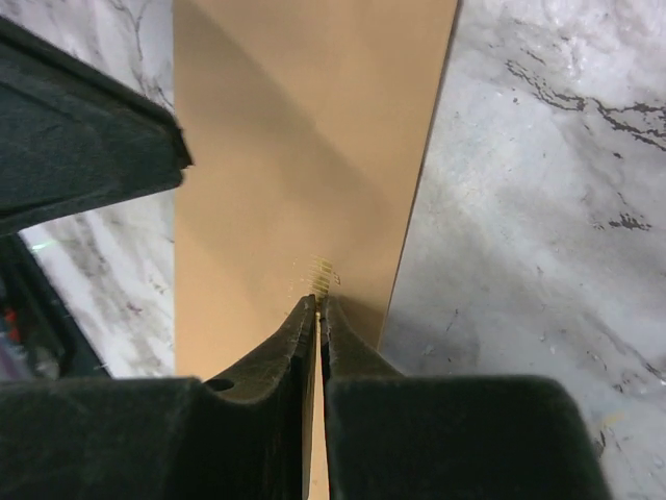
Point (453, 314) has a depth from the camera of 127 millimeters.
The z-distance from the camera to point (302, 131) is 139 millimeters.
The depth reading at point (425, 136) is 117 millimeters.
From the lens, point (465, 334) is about 127 millimeters away.
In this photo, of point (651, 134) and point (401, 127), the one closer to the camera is point (651, 134).
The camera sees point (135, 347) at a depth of 251 millimeters.
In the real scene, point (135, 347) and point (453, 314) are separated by 207 millimeters, point to point.
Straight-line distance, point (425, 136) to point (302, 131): 44 millimeters.
